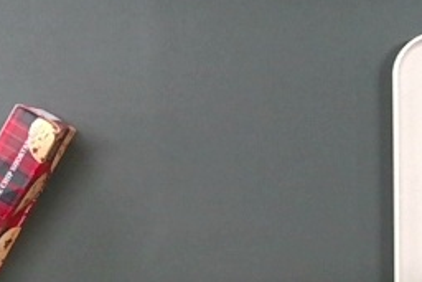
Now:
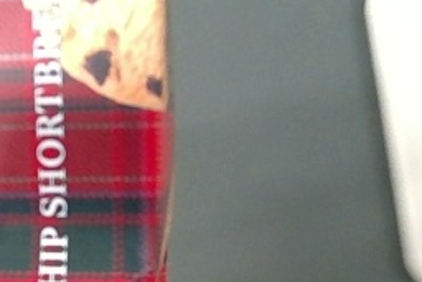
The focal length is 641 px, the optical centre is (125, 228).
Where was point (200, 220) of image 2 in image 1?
[216, 224]
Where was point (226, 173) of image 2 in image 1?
[246, 188]
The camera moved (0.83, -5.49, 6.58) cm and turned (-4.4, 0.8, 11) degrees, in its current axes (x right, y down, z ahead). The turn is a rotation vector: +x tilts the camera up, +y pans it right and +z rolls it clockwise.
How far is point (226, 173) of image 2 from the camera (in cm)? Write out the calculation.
In image 1: (246, 188)
Lens distortion: small
With the camera's turn undone = (246, 188) rotated by (4.4, -0.8, -11) degrees = (223, 117)
Shift in y = 117 − 173 = -56 px
Pixels from centre = 117 − 228 = -111 px
Depth = (focal length × move down − pixels from centre × move ahead) ÷ shift = (641 × (-5.49) − (-111) × 6.58) ÷ (-56) = (-3519.09 − (-730.38)) ÷ (-56) = -2788.71 ÷ (-56) = 49.8 cm
